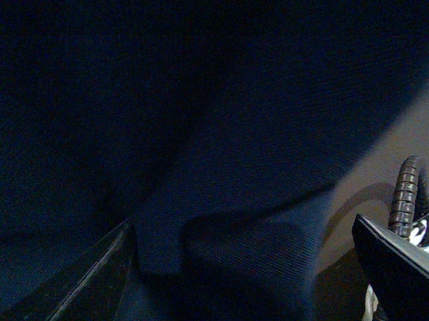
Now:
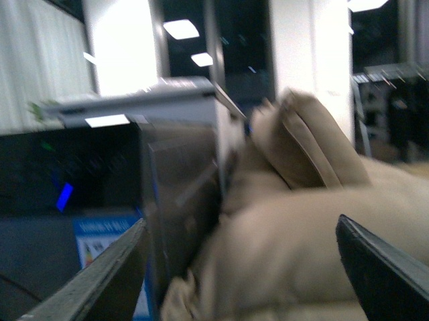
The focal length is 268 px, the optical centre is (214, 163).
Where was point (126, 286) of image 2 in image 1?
on the gripper
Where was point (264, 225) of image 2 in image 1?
out of view
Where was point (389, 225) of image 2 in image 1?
out of view
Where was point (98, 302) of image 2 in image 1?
on the gripper
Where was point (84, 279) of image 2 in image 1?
on the gripper
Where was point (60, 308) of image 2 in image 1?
on the gripper
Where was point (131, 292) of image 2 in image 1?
on the gripper
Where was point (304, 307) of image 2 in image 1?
out of view
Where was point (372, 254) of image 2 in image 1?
on the gripper
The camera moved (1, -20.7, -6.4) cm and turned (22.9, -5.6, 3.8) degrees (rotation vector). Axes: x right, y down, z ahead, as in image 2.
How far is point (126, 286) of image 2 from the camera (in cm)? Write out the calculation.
Match in image 1: it moves with the camera, so can't triangulate
Depth by eye ≈ 7.9 cm
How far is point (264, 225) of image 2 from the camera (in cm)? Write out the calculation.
Match in image 1: out of view, so can't triangulate
Depth by eye ≈ 30.5 cm
